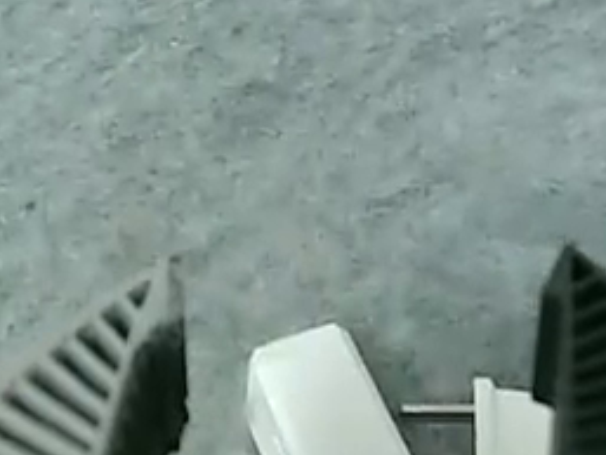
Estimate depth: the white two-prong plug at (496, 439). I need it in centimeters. 21.4 cm
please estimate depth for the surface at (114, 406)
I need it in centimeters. 9.8 cm
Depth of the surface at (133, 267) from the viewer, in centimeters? 27.0 cm
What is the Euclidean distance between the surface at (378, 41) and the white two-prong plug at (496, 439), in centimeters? 12.5 cm
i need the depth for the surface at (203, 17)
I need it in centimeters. 31.8 cm
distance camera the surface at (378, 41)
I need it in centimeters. 29.6 cm
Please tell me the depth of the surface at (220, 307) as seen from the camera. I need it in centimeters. 25.8 cm
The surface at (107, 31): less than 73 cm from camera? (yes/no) Yes
